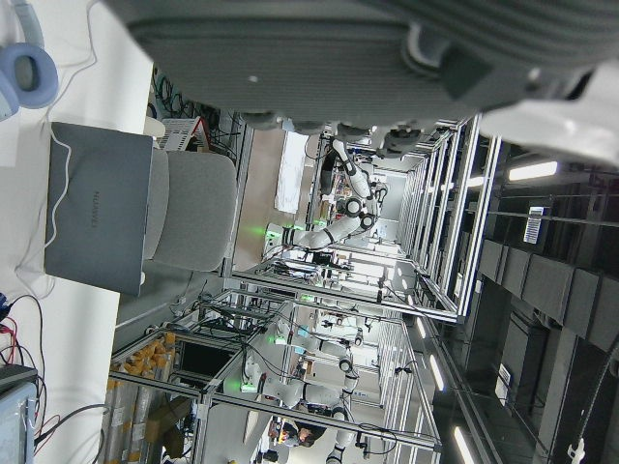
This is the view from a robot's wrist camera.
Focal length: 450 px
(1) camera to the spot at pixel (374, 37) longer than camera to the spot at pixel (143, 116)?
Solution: No
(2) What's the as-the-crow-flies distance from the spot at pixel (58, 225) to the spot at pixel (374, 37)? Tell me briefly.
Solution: ~95.0cm
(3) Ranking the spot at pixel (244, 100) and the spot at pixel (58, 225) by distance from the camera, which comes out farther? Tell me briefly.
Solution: That's the spot at pixel (58, 225).
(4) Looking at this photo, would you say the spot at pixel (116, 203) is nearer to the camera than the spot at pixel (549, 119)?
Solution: No
